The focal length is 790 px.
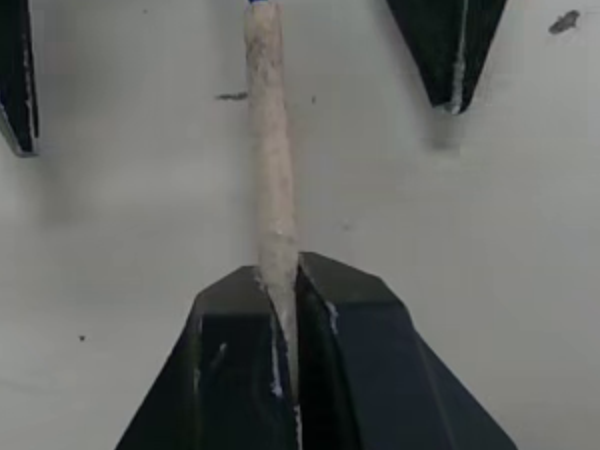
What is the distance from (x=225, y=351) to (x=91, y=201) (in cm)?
5.9

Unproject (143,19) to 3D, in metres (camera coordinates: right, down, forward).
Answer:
(-0.028, -0.036, 0.136)

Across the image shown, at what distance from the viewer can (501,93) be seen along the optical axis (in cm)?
14.0

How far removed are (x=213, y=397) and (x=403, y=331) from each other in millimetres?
20

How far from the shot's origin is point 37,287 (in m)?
0.11

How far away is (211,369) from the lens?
0.07 m

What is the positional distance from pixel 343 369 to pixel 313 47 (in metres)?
0.08

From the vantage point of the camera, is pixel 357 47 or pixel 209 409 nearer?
pixel 209 409

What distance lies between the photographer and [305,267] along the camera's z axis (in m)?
0.10

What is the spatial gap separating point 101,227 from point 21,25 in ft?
0.11

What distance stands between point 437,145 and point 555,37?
33 millimetres

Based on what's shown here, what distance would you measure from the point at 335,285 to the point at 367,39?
6.8 cm

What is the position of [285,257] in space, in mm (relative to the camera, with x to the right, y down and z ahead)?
(-2, 4, 111)

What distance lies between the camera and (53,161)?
12.3cm

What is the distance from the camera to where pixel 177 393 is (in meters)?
0.07

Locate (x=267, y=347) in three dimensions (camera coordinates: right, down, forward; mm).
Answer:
(-3, 11, 72)

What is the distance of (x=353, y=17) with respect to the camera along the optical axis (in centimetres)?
14.2

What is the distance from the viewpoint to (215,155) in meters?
0.13

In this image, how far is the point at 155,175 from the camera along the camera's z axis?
4.88 inches
